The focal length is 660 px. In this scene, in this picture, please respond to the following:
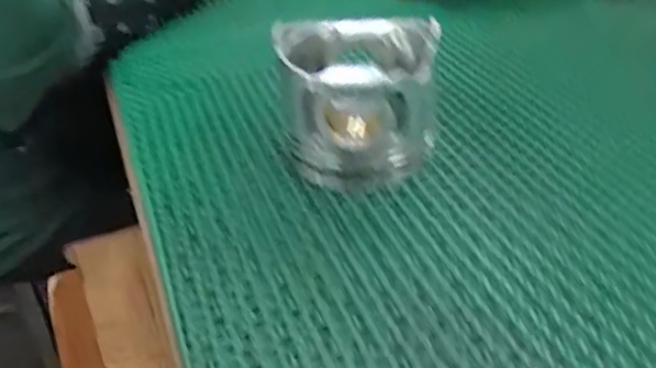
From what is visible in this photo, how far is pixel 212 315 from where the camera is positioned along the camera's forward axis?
38.5 cm

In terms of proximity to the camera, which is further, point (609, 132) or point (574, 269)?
point (609, 132)

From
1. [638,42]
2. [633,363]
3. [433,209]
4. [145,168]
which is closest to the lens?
[633,363]

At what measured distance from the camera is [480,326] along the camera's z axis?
1.182 feet

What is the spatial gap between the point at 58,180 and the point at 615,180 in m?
0.650

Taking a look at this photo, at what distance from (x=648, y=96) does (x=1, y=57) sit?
67.4cm

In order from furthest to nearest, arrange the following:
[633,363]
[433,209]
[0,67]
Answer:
[0,67] → [433,209] → [633,363]

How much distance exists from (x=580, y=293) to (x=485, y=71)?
1.390 ft

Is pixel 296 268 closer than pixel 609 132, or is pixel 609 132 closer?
pixel 296 268

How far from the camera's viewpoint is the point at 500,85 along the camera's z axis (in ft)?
2.466

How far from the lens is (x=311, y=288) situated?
398 mm

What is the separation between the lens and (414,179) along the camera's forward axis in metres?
0.473

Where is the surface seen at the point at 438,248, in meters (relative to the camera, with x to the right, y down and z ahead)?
(0.069, 0.040, 0.412)

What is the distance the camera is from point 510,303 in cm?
37.2

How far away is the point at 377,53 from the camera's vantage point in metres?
0.493

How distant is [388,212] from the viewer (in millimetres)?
447

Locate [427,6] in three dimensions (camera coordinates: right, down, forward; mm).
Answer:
(116, -207, 769)

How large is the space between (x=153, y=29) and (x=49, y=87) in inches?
4.93

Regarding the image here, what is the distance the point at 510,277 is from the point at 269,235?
6.07 inches

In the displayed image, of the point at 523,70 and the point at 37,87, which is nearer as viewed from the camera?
the point at 37,87

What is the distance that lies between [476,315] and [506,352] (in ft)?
0.091

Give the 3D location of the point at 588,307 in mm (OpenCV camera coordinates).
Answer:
(145, 68, 366)

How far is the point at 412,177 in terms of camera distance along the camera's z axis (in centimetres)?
47.3
